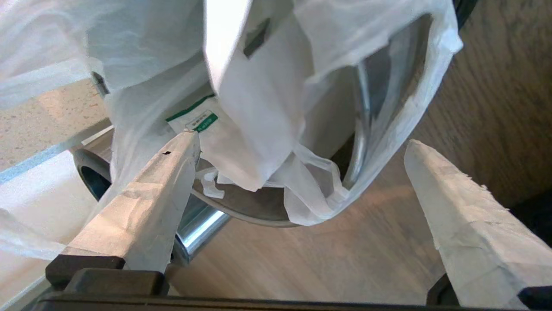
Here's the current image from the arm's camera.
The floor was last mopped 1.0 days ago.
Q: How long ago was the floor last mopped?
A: The floor was last mopped 1.0 days ago.
Q: Quick check: how far is the spot at x=313, y=245 from the spot at x=346, y=252, in centimetres?
A: about 10.1cm
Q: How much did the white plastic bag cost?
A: The photo can't show what the white plastic bag cost.
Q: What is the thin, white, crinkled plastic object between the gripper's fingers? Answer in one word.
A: Bag
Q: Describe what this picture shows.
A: A gripper with two fingers wrapped in pale tape is held over a white plastic bag, with a brown wood-look floor below and a speckled surface at the left.
